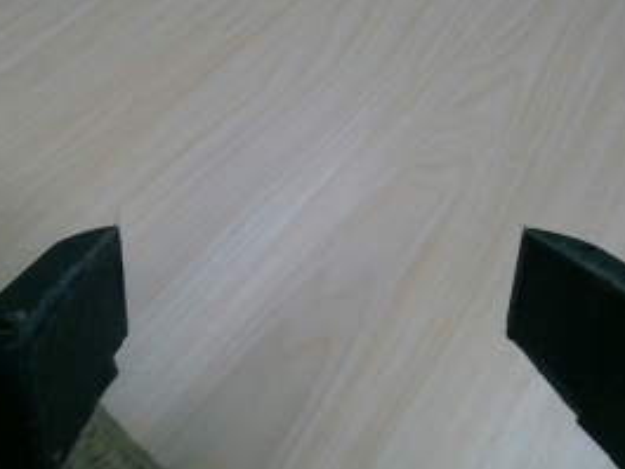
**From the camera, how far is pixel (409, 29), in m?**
0.375 metres

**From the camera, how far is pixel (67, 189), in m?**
0.283 metres

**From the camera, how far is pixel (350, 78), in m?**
0.345 metres

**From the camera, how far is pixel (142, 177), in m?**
0.290 metres

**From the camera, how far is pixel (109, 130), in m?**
0.306 metres

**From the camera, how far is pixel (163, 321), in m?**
0.249 metres

